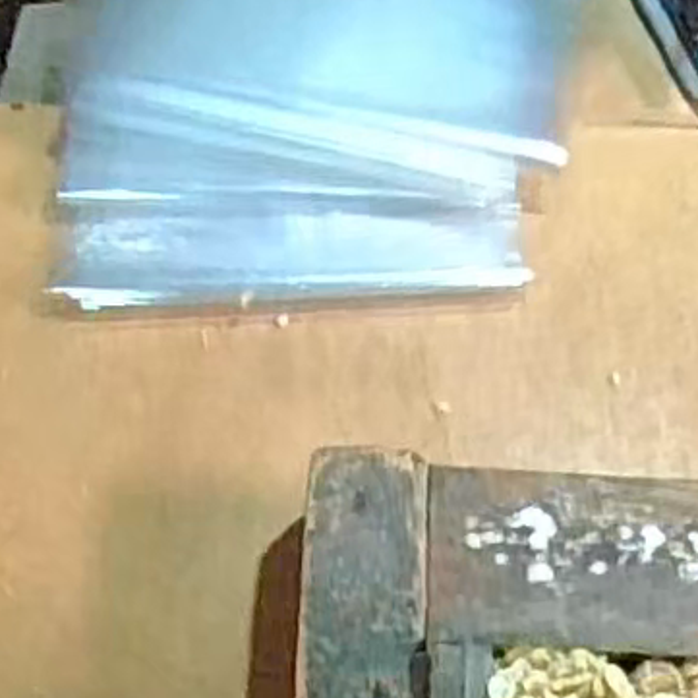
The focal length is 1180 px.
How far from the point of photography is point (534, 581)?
19.42 inches

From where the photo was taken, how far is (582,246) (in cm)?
63.1

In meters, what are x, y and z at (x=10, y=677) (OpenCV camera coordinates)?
(-0.151, 0.146, 0.521)

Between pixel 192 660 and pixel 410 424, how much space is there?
0.155 m

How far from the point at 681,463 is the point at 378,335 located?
0.163m

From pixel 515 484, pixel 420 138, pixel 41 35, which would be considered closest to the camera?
pixel 515 484

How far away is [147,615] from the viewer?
53.7 centimetres

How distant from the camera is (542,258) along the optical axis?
62.5 centimetres

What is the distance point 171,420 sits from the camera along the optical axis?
581mm

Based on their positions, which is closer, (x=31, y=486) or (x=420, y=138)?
(x=31, y=486)

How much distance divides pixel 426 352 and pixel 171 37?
0.888 ft

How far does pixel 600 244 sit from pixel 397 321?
118 millimetres

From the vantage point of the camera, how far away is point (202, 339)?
1.971 feet

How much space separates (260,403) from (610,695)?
0.233 meters

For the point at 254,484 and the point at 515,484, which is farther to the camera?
the point at 254,484

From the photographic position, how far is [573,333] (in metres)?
0.607

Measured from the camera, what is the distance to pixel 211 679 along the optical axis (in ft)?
1.722

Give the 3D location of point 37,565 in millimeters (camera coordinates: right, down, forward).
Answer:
(-145, 101, 545)

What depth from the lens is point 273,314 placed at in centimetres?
60.9

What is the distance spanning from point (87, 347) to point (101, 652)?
0.514ft

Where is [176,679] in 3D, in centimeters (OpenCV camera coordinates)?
(-7.7, 14.8, 52.5)

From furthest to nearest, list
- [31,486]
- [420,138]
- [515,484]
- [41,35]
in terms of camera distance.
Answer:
[41,35]
[420,138]
[31,486]
[515,484]

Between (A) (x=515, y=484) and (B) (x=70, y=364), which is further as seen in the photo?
(B) (x=70, y=364)
